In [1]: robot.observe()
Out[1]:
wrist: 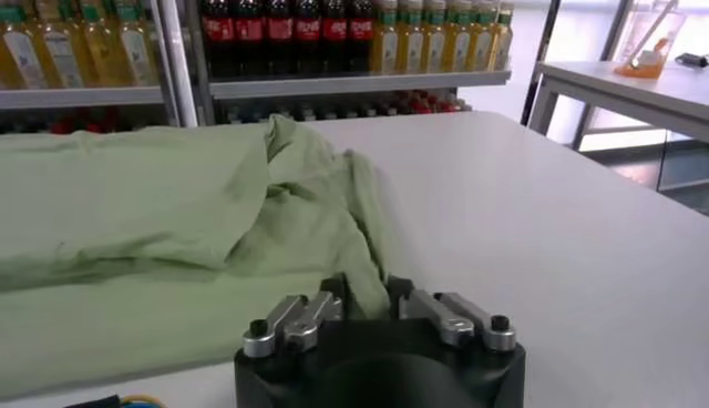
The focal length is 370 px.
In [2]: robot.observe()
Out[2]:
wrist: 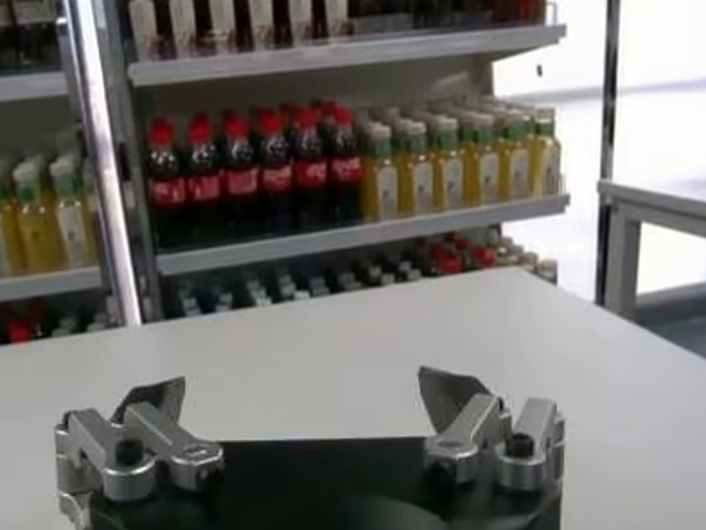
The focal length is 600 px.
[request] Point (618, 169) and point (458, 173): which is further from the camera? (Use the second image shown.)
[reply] point (618, 169)
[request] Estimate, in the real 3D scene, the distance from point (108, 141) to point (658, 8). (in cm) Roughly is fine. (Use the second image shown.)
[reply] 180
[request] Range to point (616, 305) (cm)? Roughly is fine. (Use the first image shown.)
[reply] 22
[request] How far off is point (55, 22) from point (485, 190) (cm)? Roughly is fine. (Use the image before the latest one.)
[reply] 87
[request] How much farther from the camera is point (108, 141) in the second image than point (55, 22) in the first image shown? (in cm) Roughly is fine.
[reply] 23
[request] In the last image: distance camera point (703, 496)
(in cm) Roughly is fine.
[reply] 35
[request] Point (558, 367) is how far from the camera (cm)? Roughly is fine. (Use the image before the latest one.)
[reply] 18
